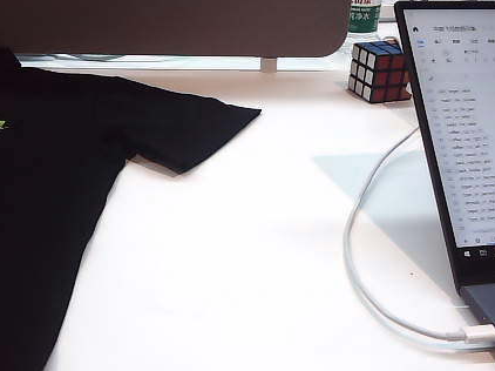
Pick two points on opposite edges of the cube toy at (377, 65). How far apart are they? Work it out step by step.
Real span ≈ 7.1 cm
Edge pixels: (375, 41), (380, 101)
Span in the image = √((380 − 375)² + (101 − 41)²) = 60 px
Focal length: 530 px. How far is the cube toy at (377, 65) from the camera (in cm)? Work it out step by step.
Distance from the camera = focal length × real span ÷ span in the image = 530 × 7.1 ÷ 60 = 62.7 cm
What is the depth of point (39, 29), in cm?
68.0
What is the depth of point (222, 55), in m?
0.705
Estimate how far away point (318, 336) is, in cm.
31.0
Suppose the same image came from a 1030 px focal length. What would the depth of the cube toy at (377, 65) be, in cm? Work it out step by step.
Distance from the camera = focal length × real span ÷ span in the image = 1030 × 7.1 ÷ 60 = 121.9 cm
